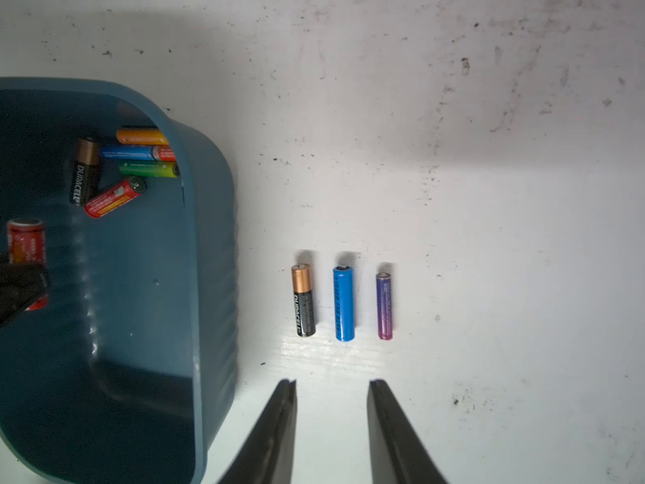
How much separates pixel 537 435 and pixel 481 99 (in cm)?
21.9

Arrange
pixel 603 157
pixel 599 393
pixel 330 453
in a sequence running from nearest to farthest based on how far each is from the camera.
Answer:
pixel 603 157, pixel 599 393, pixel 330 453

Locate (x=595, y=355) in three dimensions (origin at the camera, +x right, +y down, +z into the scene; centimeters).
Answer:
(17.9, 6.9, 17.6)

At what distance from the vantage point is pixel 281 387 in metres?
0.09

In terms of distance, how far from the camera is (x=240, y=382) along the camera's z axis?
0.23 meters

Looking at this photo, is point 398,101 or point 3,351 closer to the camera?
point 398,101

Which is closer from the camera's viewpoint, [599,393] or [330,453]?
[599,393]

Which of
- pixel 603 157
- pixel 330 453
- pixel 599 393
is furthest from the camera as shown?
pixel 330 453

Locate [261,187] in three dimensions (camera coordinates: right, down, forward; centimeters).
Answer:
(-4.3, -3.6, 19.1)

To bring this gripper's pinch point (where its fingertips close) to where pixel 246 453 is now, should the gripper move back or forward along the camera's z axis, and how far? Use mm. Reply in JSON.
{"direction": "back", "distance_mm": 31}

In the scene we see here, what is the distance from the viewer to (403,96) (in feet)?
0.54

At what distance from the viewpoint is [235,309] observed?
0.697 ft

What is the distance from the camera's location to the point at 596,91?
5.89 inches

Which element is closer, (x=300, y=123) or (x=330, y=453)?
(x=300, y=123)

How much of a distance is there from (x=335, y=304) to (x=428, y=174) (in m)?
0.10

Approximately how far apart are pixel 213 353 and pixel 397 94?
187 millimetres

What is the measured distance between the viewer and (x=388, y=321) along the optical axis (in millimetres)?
186

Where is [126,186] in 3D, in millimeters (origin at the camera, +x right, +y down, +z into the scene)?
(-140, -37, 195)

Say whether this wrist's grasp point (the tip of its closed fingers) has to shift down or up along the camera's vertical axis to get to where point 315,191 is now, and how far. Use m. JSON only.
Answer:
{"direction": "up", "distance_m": 0.082}

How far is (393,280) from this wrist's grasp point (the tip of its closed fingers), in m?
0.11

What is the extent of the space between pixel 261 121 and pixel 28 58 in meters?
0.18

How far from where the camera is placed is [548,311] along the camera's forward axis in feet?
0.58

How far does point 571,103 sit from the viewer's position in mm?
153

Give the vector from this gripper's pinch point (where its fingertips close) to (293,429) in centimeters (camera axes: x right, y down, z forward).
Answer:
(-1.2, 1.2, 0.2)

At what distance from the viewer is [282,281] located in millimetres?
202

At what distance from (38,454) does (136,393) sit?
62 mm

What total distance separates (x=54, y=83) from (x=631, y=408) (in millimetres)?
384
